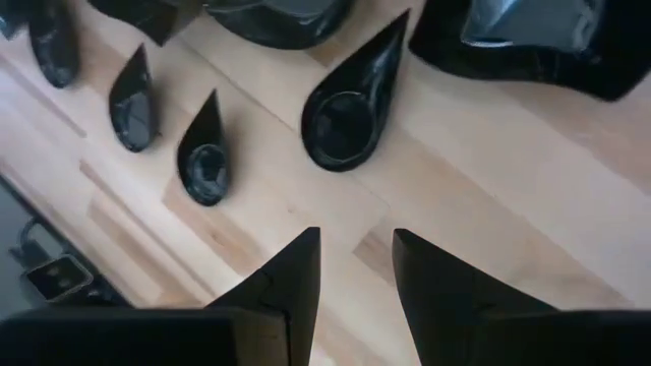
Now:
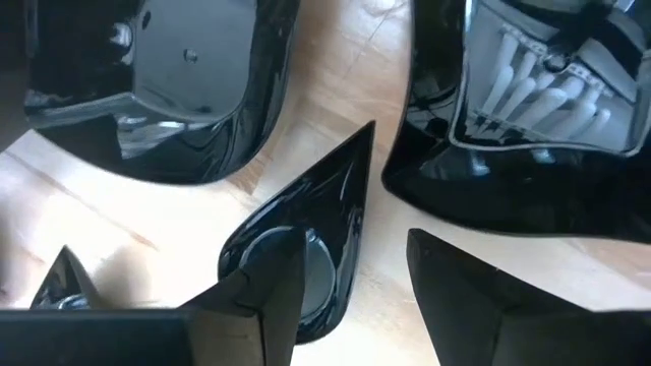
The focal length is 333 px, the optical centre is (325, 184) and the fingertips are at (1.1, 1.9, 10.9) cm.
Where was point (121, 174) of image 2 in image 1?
[251, 42]
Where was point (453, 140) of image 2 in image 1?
[462, 41]
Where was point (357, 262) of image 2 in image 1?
[389, 116]
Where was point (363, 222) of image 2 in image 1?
[396, 89]
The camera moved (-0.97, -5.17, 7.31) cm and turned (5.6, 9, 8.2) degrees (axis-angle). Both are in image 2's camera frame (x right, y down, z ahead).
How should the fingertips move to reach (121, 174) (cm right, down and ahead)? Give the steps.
Same point in image 1: (251, 42)
Lens distortion: small
Without the rotation = (251, 42) rotated by (-5.6, -9, -8.2) degrees = (180, 88)
Disparity in y = 88 - 174 = -86 px
Pixels from centre = 88 - 184 = -96 px
Depth = (focal length * move down - pixels from centre * move ahead) / disparity = (333 * (-5.17) - (-96) * 7.31) / (-86) = (-1721.61 - (-701.76)) / (-86) = -1019.85 / (-86) = 11.9 cm
Right of the camera = (x - centre x) * depth / focal length = (121 - 325) * 11.9 / 333 = -7.3 cm
Down from the camera = (y - centre y) * depth / focal length = (174 - 184) * 11.9 / 333 = -0.4 cm
From the fingertips = (right, down, depth) - fingertips = (-7.3, -0.4, 11.9) - (1.1, 1.9, 10.9) = (-8.4, -2.3, 1.0) cm
Between the fingers? no
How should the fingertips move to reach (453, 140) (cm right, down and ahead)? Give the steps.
Same point in image 1: (462, 41)
Lens distortion: small
Without the rotation = (462, 41) rotated by (-5.6, -9, -8.2) degrees = (383, 71)
Disparity in x = 383 - 453 = -70 px
Pixels from centre = 383 - 325 = 58 px
Depth = (focal length * move right - pixels from centre * move ahead) / disparity = (333 * (-0.97) - 58 * 7.31) / (-70) = (-323.01 - 423.98) / (-70) = -746.99 / (-70) = 10.7 cm
Right of the camera = (x - centre x) * depth / focal length = (453 - 325) * 10.7 / 333 = 4.1 cm
Down from the camera = (y - centre y) * depth / focal length = (140 - 184) * 10.7 / 333 = -1.4 cm
From the fingertips = (right, down, depth) - fingertips = (4.1, -1.4, 10.7) - (1.1, 1.9, 10.9) = (3.0, -3.3, -0.2) cm
Between the fingers? no
